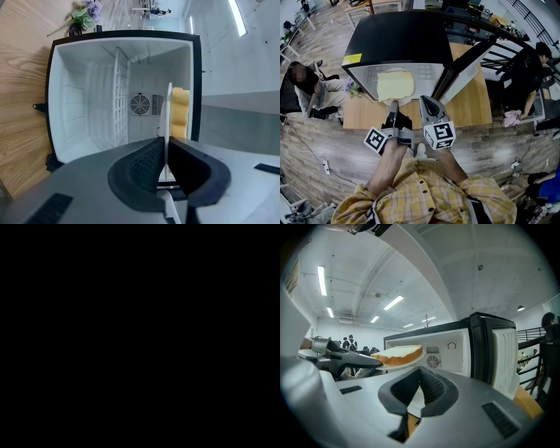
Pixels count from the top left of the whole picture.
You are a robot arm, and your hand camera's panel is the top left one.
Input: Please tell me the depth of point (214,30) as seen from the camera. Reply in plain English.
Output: Around 2.336 metres.
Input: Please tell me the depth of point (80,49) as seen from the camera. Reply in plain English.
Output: Around 0.244 metres.
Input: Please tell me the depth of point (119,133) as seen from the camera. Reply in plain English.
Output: Around 0.329 metres.
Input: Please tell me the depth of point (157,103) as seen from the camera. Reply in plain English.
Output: Around 0.412 metres.
